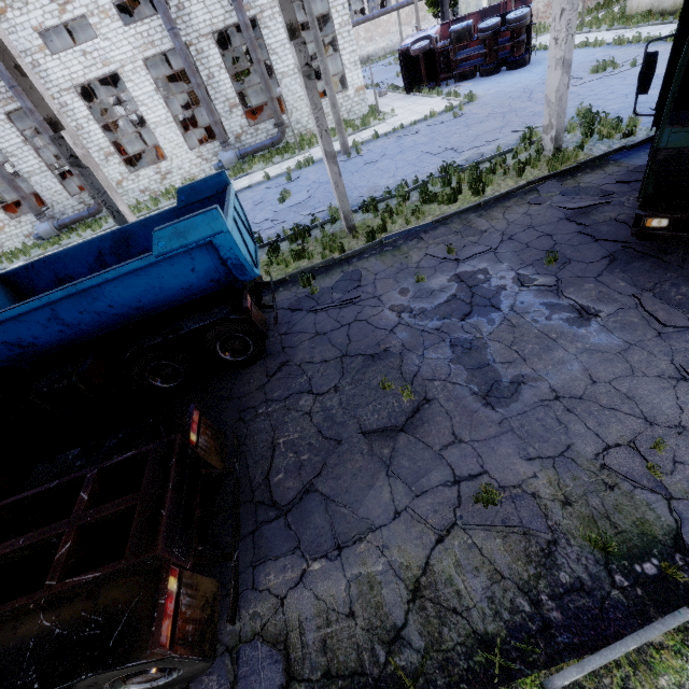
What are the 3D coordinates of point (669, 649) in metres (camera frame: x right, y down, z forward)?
(2.87, 2.70, 3.04)

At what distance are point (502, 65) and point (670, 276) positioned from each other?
2464cm

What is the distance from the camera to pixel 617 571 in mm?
3510

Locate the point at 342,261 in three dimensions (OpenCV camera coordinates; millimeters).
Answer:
(-47, -2407, 9938)

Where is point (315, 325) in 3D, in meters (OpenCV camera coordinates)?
(-0.67, -0.44, 8.03)

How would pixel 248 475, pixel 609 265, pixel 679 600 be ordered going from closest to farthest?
pixel 679 600
pixel 248 475
pixel 609 265

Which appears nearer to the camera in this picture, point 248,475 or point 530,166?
point 248,475

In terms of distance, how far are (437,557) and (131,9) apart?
40.2 meters

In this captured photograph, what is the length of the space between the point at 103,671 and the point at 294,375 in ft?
15.5

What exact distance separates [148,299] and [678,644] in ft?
26.8

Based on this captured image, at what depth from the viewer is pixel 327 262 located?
1000cm

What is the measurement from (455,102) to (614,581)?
77.1 feet

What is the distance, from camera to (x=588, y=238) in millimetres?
7523

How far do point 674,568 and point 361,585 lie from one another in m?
3.16

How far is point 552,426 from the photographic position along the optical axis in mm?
4762

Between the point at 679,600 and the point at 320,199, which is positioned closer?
the point at 679,600

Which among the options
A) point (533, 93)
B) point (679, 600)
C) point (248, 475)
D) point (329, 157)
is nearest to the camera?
point (679, 600)

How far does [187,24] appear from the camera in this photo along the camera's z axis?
20312 millimetres

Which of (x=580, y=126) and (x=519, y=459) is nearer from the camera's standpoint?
(x=519, y=459)

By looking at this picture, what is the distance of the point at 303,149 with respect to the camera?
2223 cm

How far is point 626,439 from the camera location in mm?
4379

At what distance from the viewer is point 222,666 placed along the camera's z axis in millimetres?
3855

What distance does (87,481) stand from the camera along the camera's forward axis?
4.18 meters
